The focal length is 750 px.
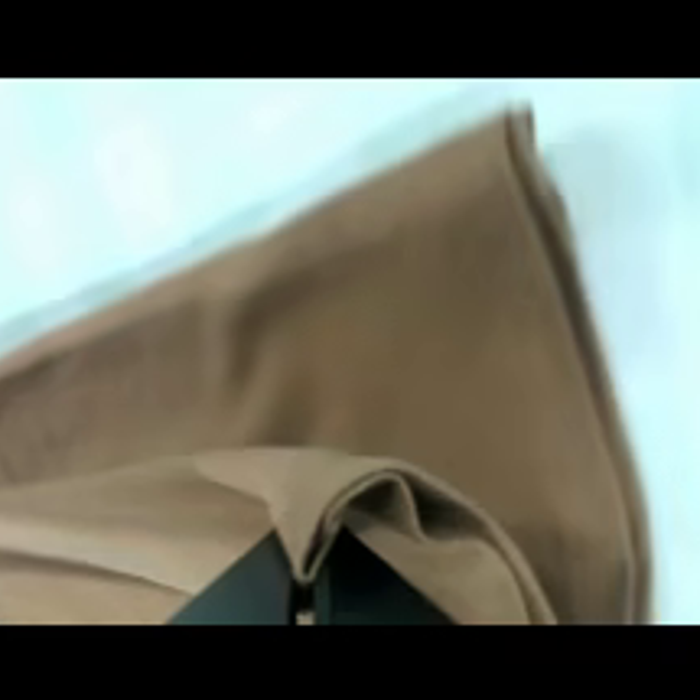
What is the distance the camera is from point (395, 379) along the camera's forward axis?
0.23 meters

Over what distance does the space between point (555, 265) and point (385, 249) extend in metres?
0.05

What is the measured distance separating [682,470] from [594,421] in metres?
0.02

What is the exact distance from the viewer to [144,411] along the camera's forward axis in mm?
292

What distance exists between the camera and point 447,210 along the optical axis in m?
0.21

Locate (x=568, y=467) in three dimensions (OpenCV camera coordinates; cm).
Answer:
(5.8, 3.1, 20.2)

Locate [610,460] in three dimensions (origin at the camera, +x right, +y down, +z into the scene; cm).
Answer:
(6.6, 2.8, 19.5)

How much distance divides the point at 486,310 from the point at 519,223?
26 mm

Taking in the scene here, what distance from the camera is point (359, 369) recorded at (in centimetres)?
23.6

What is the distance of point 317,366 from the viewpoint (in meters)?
0.24

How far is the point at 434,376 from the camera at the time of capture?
0.731 feet

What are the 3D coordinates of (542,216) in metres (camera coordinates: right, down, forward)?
(0.048, -0.033, 0.191)

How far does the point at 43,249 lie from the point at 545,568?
0.25 metres

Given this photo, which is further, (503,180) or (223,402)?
(223,402)

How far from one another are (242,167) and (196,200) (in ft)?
0.08

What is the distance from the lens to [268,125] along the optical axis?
0.23 m

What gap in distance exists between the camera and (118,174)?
11.10 inches

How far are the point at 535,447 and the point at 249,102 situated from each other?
0.443ft

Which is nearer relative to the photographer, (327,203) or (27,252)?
(327,203)

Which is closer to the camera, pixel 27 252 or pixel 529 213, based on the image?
pixel 529 213

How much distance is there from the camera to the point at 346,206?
0.731ft
